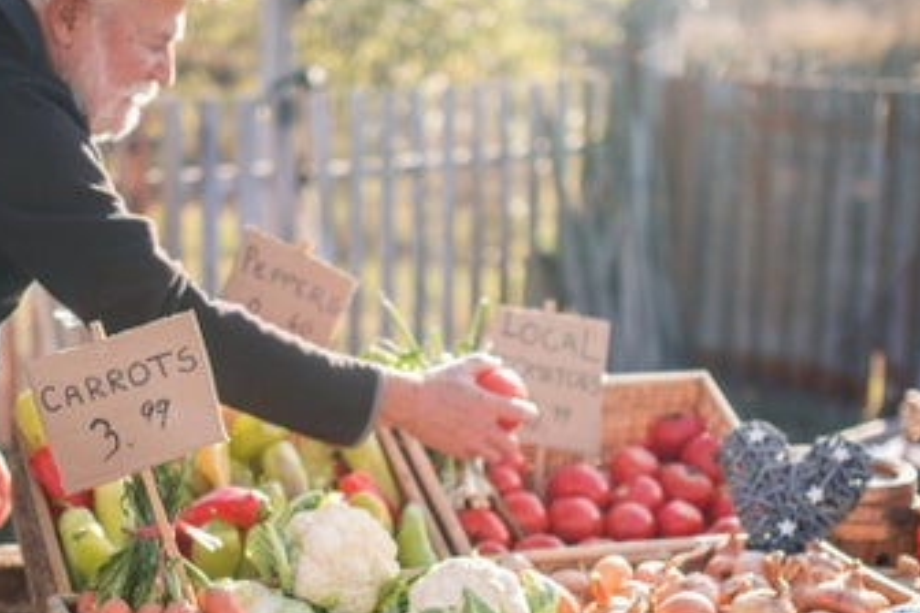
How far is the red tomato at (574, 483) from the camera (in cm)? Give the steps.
Opposite edges: (548, 477), (610, 487)
Real size ≈ 13.1 cm
Size in pixels = √((610 − 548)² + (487 − 477)²) = 63 px
Focal length ≈ 1710 px
Distance = focal length × real size / size in pixels = 1710 × 13.1 / 63 = 355.6 cm
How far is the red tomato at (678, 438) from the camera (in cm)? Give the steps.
Opposite edges: (695, 413), (657, 457)
Real size ≈ 13.3 cm
Size in pixels = √((695 − 657)² + (457 − 413)²) = 58 px
Distance = focal length × real size / size in pixels = 1710 × 13.3 / 58 = 392.1 cm
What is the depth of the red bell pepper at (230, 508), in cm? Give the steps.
Opposite edges: (191, 503), (269, 512)
Real size ≈ 13.2 cm
Size in pixels = √((269 − 191)² + (512 − 503)²) = 79 px
Distance = focal length × real size / size in pixels = 1710 × 13.2 / 79 = 285.7 cm
